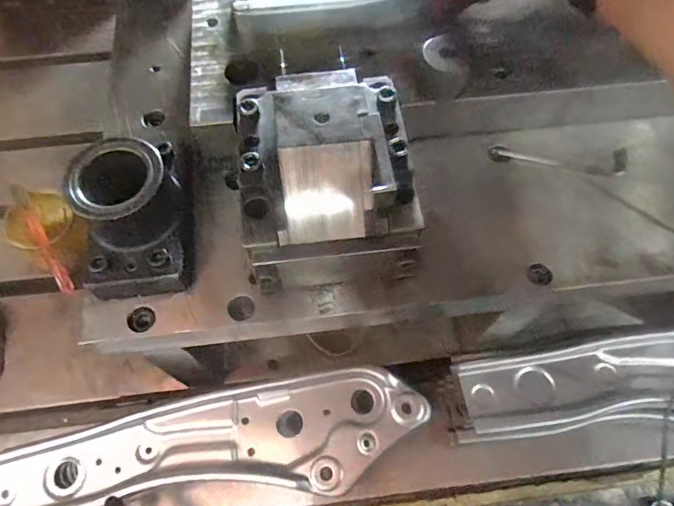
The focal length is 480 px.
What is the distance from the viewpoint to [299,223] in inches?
13.29

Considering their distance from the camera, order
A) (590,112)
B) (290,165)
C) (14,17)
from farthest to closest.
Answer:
(14,17) > (590,112) > (290,165)

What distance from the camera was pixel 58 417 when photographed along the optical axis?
59.4cm

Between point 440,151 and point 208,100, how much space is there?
21.5 centimetres

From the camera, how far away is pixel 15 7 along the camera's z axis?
2.789ft

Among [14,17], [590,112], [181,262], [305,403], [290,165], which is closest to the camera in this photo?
[290,165]

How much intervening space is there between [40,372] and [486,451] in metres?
0.534

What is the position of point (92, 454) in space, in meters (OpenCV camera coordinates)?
(-0.244, 0.201, 0.480)

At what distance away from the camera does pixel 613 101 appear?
433 millimetres

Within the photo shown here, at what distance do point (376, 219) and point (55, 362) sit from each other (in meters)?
0.468

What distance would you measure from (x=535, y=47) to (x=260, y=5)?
9.75 inches

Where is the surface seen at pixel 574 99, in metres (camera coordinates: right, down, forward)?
(0.220, -0.142, 0.446)

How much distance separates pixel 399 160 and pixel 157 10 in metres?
0.352

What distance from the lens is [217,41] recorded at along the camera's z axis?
1.435ft

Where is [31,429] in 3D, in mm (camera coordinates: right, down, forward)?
(-371, 213, 583)

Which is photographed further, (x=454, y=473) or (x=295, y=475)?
(x=454, y=473)

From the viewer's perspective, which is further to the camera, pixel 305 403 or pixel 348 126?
pixel 305 403

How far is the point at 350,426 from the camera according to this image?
47.5 cm

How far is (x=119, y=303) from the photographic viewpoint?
379 millimetres

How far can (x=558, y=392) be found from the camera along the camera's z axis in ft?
1.705

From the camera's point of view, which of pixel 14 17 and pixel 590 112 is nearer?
pixel 590 112

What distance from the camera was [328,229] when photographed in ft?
1.125

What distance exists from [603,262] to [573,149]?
0.381ft
